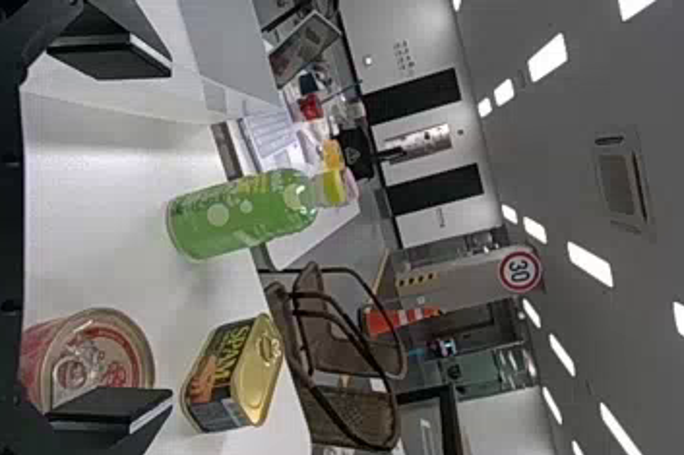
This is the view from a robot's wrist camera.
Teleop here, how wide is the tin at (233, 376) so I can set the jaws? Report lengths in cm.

7.1

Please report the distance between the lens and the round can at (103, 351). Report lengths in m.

0.236

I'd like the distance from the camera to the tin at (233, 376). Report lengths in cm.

32.6

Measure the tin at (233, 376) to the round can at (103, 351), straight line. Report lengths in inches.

4.3

